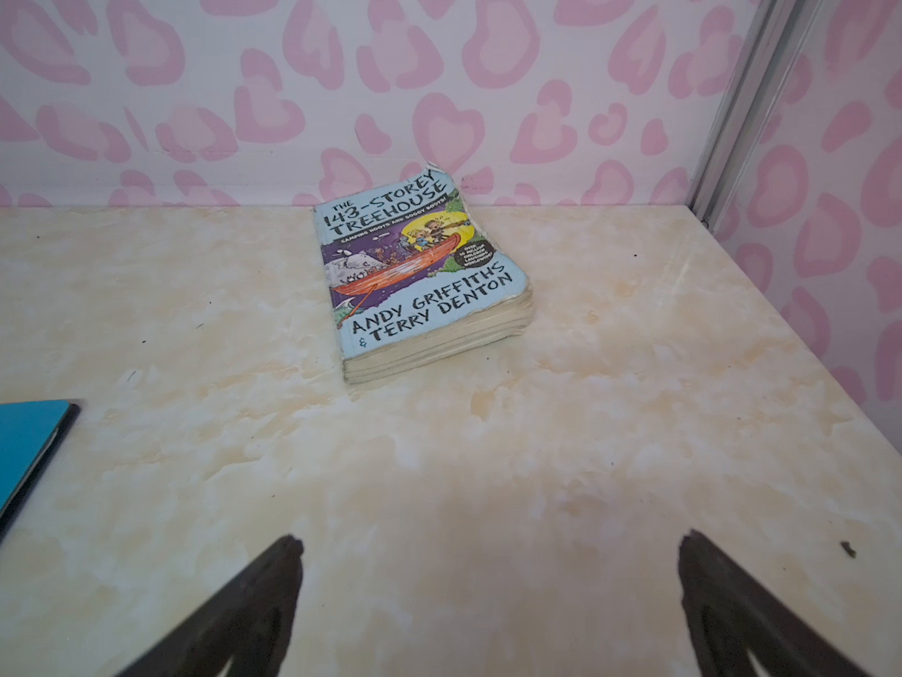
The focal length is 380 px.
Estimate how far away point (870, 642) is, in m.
0.159
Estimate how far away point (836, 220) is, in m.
0.313
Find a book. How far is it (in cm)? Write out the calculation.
Pixel: (429, 292)
Edges: (330, 296), (493, 242)
Size in the image = √((493 − 330)² + (296 − 242)²) = 172 px
Actual size ≈ 12.4 cm
Distance from the camera = focal length × actual size ÷ size in the image = 380 × 12.4 ÷ 172 = 27.4 cm
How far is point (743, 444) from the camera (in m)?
0.221
